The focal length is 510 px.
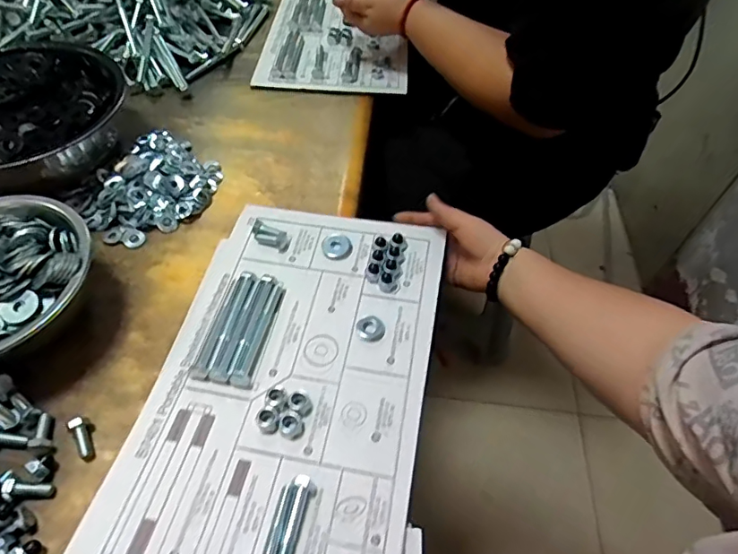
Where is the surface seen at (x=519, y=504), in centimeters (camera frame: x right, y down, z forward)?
(30.8, 46.4, 104.8)

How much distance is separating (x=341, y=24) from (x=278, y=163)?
34.5cm

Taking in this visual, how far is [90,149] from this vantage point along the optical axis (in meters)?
0.583

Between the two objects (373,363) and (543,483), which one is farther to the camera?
(543,483)

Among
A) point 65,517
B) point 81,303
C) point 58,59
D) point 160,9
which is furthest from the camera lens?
point 160,9

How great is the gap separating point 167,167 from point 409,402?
0.396 meters

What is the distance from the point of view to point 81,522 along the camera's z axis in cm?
35.9

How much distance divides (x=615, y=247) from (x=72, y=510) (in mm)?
1536

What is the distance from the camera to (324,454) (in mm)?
396

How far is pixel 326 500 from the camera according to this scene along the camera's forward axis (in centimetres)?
37.4

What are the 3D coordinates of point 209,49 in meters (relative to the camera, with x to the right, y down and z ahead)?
(-0.241, -0.342, 0.763)

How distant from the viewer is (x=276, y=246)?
529mm

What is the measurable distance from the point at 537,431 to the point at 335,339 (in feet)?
2.777

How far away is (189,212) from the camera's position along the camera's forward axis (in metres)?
0.563

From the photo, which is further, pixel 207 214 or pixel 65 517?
pixel 207 214

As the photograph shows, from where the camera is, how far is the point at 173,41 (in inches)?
29.84

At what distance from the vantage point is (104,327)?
0.475 metres

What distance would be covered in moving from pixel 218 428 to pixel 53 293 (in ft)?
0.595

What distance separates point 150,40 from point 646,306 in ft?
2.423

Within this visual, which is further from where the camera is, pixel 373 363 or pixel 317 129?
pixel 317 129

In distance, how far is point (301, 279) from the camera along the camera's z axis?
50.6 centimetres

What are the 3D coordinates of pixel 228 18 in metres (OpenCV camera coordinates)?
(-0.230, -0.423, 0.829)

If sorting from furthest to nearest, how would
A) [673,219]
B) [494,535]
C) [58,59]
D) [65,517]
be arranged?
[673,219] > [494,535] > [58,59] > [65,517]
